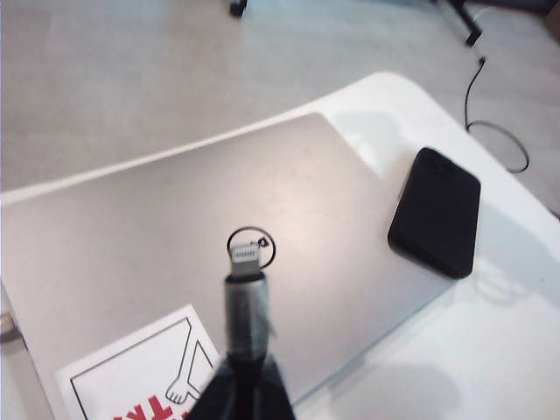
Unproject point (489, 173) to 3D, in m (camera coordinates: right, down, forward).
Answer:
(0.245, -0.046, 0.485)

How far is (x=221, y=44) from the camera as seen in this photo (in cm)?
162.1

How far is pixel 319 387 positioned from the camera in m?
0.288

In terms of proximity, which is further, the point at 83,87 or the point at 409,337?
the point at 83,87

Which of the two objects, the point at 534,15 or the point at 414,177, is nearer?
the point at 414,177

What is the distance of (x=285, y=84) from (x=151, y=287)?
1.412m

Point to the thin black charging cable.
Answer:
(244, 289)

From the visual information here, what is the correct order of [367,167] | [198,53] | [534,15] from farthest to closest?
[534,15] > [198,53] > [367,167]

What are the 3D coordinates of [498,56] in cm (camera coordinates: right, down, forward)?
(115.2, -84.6, 218.3)

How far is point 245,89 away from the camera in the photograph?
1499mm

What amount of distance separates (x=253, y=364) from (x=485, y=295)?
354 millimetres

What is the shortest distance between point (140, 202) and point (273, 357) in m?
0.159

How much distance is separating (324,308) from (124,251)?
156 millimetres

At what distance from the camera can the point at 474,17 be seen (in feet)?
7.873

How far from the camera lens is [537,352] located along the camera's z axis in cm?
35.5

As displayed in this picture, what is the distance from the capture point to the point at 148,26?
1568mm

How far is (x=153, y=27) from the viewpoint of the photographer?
1572 millimetres

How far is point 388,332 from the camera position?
314 millimetres
